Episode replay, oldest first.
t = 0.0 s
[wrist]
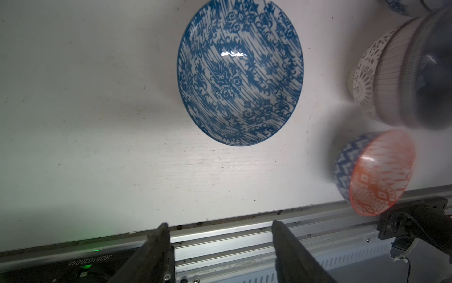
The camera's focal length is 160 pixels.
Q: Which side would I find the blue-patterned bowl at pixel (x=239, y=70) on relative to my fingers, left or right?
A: right
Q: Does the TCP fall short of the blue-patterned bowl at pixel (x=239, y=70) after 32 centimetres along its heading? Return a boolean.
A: false
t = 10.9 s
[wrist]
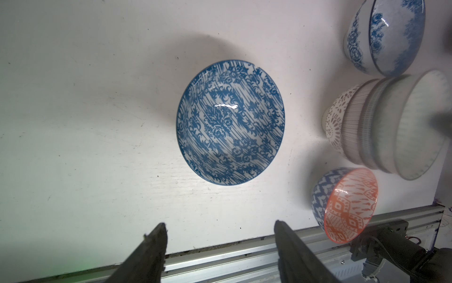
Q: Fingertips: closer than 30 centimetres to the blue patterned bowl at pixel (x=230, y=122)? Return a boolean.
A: true
